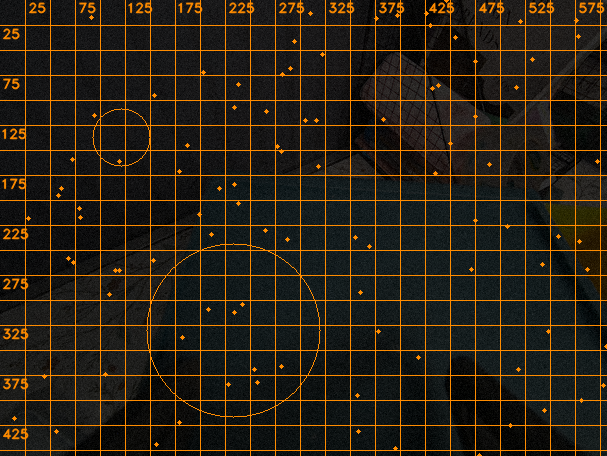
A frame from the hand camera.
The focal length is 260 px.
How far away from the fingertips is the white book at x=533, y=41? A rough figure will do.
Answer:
15 in.
